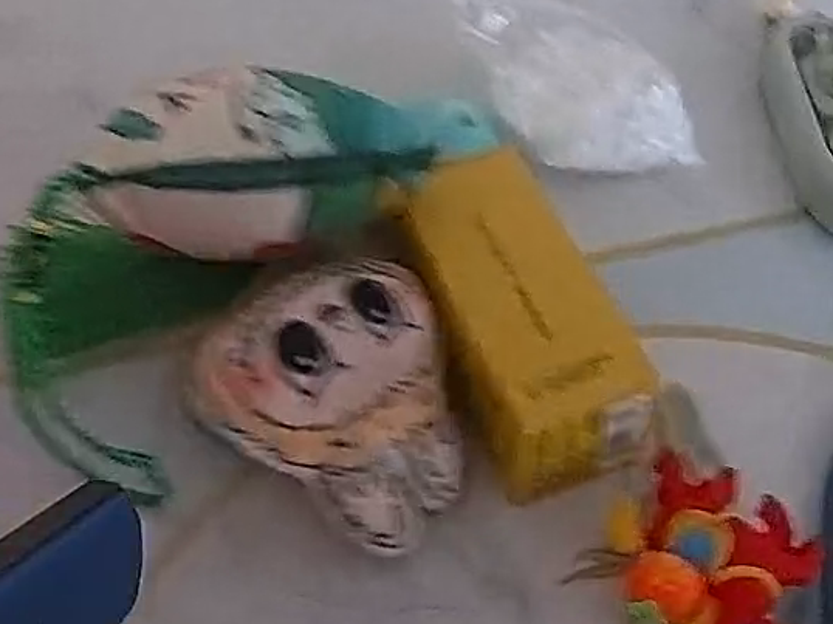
### What's the camera depth reading for the green-tasselled pouch at [219, 191]? If it isn't there, say "missing".
222 mm

### Before the grasp: does the yellow carton fit within a 60 mm grip aperture? Yes or no? If it isn't there, say "missing".
Yes

### Determine the physical width of the small face plush at [327, 392]. If it isn't there, say "missing".
58 mm

